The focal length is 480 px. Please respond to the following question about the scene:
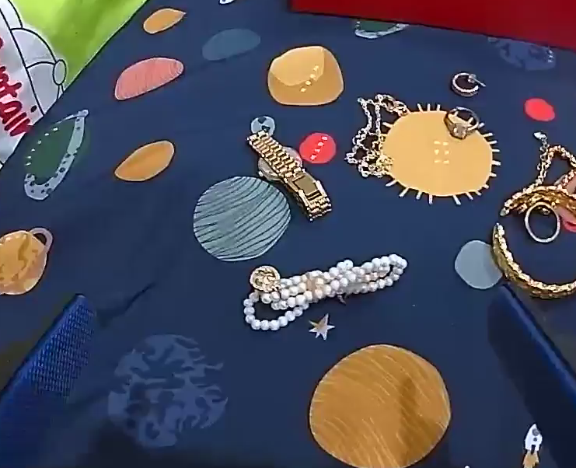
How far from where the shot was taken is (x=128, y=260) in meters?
0.224

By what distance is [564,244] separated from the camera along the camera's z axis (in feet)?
0.674

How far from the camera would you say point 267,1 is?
0.338m

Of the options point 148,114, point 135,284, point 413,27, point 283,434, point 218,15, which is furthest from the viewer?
point 218,15

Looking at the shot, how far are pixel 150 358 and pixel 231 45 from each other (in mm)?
217

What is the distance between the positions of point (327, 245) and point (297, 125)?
80 mm

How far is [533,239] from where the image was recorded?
210mm

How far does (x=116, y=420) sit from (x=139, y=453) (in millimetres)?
17

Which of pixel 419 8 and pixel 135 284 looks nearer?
pixel 135 284

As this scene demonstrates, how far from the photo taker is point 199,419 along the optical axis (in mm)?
182

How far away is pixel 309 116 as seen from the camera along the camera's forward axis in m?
0.267

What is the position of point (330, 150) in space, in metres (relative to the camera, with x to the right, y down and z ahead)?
(0.023, -0.044, 0.252)

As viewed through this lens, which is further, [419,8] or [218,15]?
[218,15]

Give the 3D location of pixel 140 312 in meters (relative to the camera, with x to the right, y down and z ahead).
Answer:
(-0.067, 0.037, 0.211)

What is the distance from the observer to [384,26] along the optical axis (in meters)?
0.305

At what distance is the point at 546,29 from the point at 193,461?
0.323m

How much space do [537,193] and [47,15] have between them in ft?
1.065

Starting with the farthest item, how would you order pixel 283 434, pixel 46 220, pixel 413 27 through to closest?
1. pixel 413 27
2. pixel 46 220
3. pixel 283 434

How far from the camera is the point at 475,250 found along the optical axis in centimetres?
21.1

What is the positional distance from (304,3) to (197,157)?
0.492ft

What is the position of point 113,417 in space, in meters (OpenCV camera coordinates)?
(-0.072, 0.080, 0.182)

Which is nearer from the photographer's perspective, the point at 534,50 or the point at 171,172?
the point at 171,172

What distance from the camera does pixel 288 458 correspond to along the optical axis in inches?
6.75
